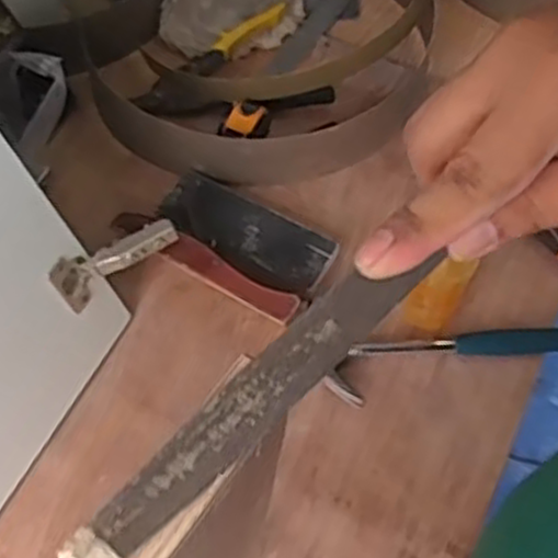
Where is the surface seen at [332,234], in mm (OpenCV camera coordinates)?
(53, -46, 819)

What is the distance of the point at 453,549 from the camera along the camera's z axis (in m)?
0.697

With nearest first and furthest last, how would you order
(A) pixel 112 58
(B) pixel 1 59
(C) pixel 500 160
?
(C) pixel 500 160, (B) pixel 1 59, (A) pixel 112 58

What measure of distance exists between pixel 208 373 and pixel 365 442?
0.151m

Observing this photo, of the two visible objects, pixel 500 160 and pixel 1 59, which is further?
pixel 1 59

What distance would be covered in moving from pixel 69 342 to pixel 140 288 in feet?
0.326

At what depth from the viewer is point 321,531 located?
0.700 metres

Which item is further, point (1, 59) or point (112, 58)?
point (112, 58)

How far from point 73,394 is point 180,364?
0.097 m

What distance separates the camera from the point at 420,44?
913 millimetres

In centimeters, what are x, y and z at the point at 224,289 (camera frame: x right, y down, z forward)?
(-5.0, 0.8, 75.2)

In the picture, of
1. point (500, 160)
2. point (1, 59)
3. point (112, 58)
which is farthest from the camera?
point (112, 58)

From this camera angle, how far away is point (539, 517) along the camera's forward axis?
1.119 ft

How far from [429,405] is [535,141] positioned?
19.74 inches

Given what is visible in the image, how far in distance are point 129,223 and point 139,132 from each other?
0.101 meters

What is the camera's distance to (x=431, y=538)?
0.701m

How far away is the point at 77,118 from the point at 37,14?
0.128 m

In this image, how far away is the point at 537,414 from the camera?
1393 millimetres

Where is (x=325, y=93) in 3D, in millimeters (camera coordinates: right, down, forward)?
(50, -200, 870)

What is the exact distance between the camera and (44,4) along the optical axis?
2.913 feet

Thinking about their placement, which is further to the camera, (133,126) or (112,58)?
(112,58)

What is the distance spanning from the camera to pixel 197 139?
789 mm

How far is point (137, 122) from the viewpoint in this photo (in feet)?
2.632
